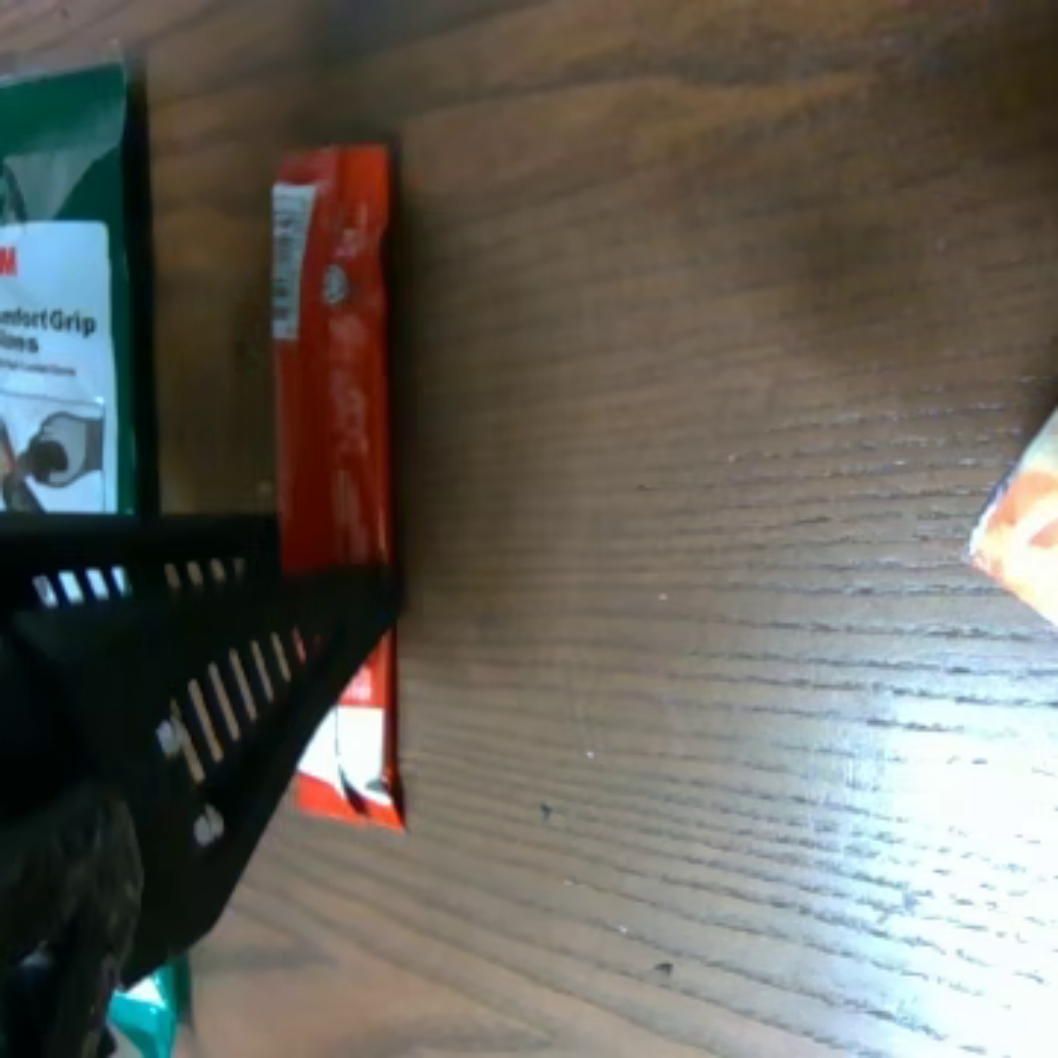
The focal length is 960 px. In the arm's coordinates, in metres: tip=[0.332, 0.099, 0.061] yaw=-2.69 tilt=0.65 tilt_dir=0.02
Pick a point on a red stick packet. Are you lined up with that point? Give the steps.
Red stick packet: at (333, 180)
Going straight down, the gripper lands at: (865, 676)
Gap right in the picture ≈ -0.116 m
Gap up in the picture ≈ 0.086 m
Picture right, in the arm's axes = (cos(yaw), sin(yaw)) = (cos(-2.69), sin(-2.69)) = (-0.900, -0.436)
Picture up, in the arm's axes = (-sin(yaw), cos(yaw)) = (0.436, -0.900)
Move = gap right × picture right + gap up × picture up = -0.116 × (-0.900, -0.436) + 0.086 × (0.436, -0.900) = (0.142, -0.027) m
New position = tip + move = (0.332, 0.099) + (0.142, -0.027) = (0.474, 0.072) m
Distance to move = √(0.142² + (-0.027)²) = 0.145 m
Lined up (within 0.02 m)? 0.145 ≥ 0.02, so no
